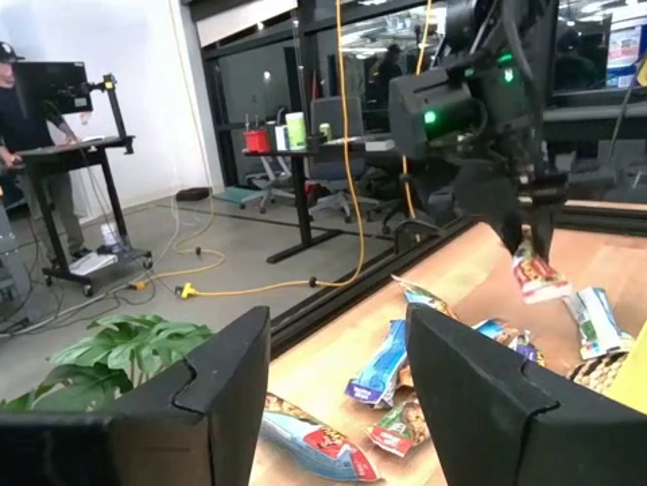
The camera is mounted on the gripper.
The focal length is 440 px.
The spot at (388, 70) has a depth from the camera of 3.60 metres.
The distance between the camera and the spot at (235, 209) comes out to 4.89 metres.
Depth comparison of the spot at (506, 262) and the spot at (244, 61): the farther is the spot at (244, 61).
